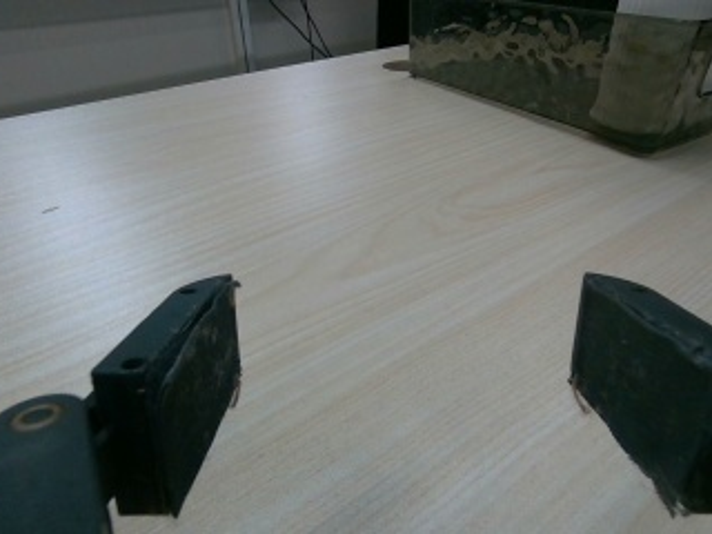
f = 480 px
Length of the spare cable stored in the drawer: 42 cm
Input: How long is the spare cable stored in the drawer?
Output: The spare cable in the drawer is 42 cm long.
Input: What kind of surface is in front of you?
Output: It is a light tabletop with a wood-grain pattern.
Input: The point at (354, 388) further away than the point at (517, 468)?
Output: yes
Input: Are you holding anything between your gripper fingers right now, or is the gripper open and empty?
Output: Open and empty
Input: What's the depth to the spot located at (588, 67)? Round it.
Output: 33 centimetres
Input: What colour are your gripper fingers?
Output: My gripper fingers are black.
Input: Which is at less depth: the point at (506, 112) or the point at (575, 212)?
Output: the point at (575, 212)
